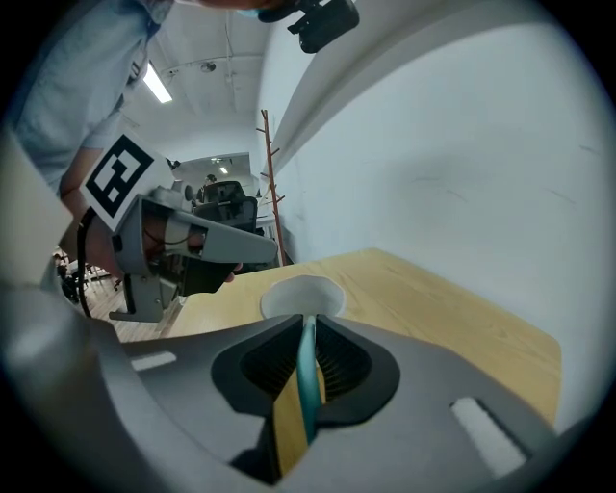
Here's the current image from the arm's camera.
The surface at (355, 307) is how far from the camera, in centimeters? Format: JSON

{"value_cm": 25.0}

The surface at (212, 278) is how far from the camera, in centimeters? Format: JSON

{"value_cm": 12.9}

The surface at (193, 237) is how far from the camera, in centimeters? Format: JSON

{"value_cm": 9.6}

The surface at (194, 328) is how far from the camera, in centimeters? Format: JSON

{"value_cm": 21.6}

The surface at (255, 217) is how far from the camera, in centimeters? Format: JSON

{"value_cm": 117.0}

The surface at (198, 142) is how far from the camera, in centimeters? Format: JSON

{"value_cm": 228.2}

